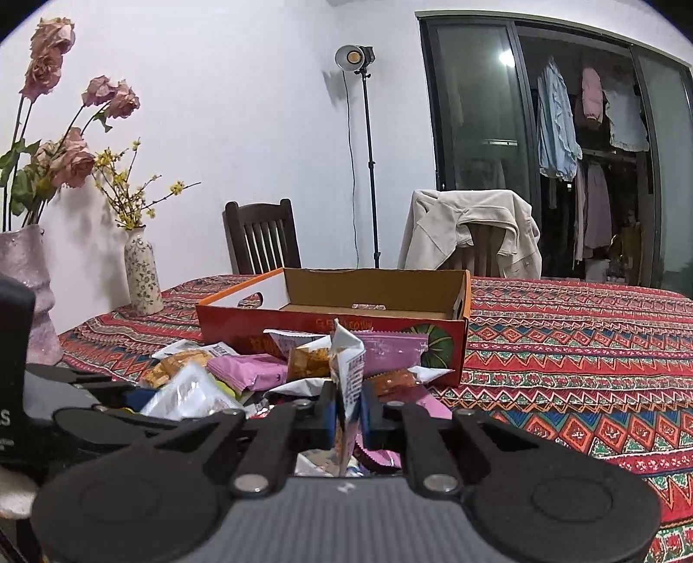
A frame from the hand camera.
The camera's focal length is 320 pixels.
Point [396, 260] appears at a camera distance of 6.6 ft.
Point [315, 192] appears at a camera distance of 5.2 ft.
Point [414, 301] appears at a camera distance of 1.7 ft.
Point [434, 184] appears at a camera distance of 6.1 ft.
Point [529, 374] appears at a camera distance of 1.0 ft.
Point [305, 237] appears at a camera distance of 5.0 ft.
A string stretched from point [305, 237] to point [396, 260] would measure 2.4 ft.
